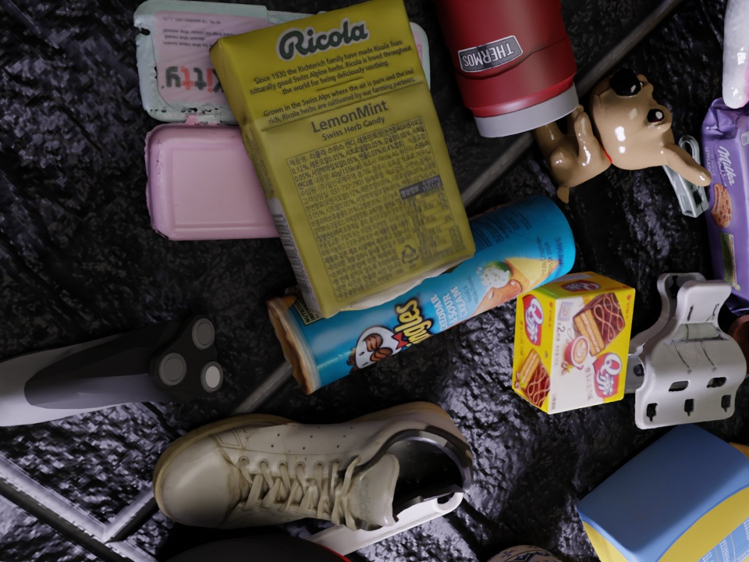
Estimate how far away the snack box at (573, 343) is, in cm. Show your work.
Edges: (572, 273), (572, 409)
Real size across the line of sight ≈ 11.8 cm
Size in the image = 409 - 273 = 136 px
Focal length ≈ 720 px
Depth = focal length · real size / size in the image = 720 · 11.8 / 136 = 62.5 cm
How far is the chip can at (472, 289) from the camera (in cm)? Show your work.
Edges: (282, 349), (566, 218)
Real size across the line of sight ≈ 23.4 cm
Size in the image = √((566 - 282)² + (349 - 218)²) = 313 px
Depth = focal length · real size / size in the image = 720 · 23.4 / 313 = 53.8 cm
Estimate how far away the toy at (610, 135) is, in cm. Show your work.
Edges: (625, 68), (700, 187)
Real size across the line of sight ≈ 11.2 cm
Size in the image = √((700 - 625)² + (187 - 68)²) = 141 px
Depth = focal length · real size / size in the image = 720 · 11.2 / 141 = 57.2 cm
